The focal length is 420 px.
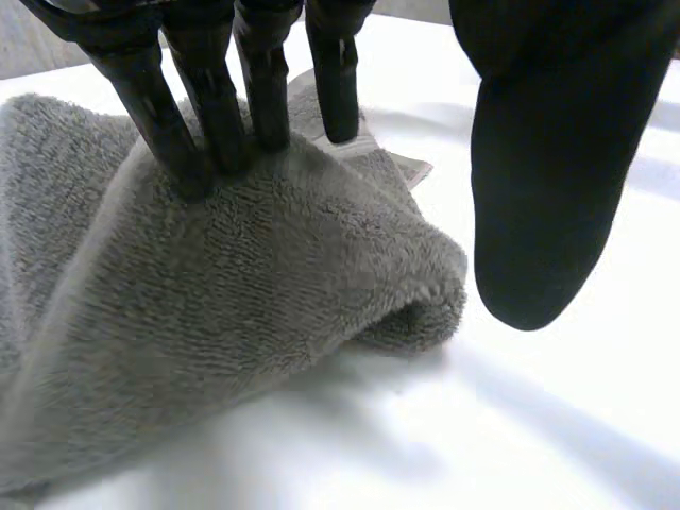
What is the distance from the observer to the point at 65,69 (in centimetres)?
65.9

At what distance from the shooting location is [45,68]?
0.65 meters

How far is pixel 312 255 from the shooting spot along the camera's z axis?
0.541 ft

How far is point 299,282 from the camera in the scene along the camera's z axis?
16.4cm
